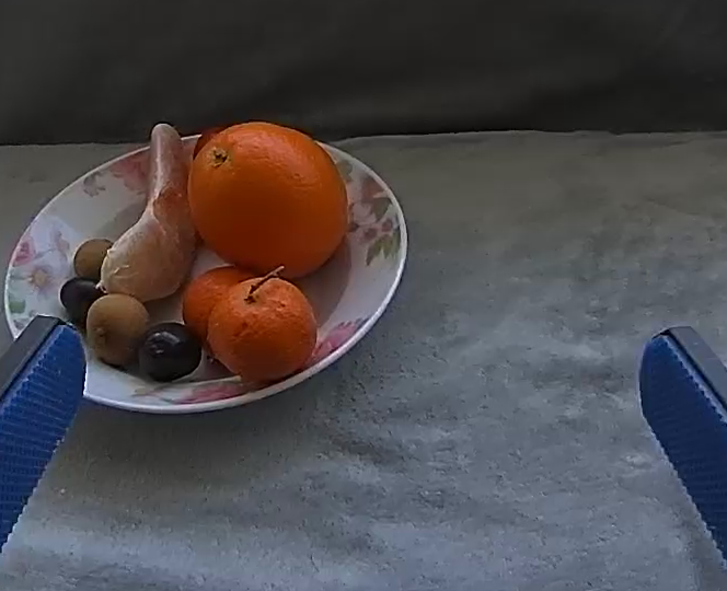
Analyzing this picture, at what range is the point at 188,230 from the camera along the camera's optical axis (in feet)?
1.016

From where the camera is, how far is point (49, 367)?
0.330 ft

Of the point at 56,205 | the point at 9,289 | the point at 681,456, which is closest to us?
the point at 681,456

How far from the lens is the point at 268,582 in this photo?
20.7 centimetres

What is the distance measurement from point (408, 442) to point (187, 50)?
27.3 centimetres

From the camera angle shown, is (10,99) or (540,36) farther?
(10,99)

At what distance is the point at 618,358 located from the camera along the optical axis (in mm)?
262

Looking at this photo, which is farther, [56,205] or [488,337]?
[56,205]

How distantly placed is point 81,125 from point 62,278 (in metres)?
0.179

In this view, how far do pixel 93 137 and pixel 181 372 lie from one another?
0.827ft

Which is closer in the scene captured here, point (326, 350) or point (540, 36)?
point (326, 350)

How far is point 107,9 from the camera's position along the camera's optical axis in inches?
14.27

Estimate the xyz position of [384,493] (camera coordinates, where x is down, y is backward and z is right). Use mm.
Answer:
(70, -231, 7)

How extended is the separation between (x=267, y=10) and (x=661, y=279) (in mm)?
260

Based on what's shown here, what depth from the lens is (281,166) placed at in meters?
0.257

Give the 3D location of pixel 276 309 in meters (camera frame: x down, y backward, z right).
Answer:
(0.005, -0.224, -0.029)

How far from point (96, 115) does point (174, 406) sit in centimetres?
27.3

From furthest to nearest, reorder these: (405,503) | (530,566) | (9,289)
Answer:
1. (9,289)
2. (405,503)
3. (530,566)

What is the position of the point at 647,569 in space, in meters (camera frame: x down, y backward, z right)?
(0.095, -0.196, 0.091)

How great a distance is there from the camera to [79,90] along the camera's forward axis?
1.327 feet

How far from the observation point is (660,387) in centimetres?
10.6

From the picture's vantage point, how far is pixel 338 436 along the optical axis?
24.9 cm

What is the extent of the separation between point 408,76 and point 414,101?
0.64 inches
